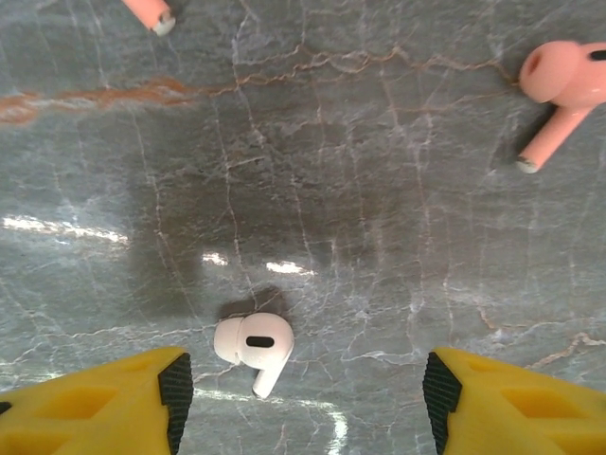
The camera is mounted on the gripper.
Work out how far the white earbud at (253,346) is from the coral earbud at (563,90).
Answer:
100 millimeters
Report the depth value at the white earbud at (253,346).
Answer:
100 millimeters
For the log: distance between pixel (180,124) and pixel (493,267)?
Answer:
101 millimeters
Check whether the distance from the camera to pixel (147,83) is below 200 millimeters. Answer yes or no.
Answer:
Yes
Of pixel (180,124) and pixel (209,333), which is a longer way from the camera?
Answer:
Pixel (209,333)
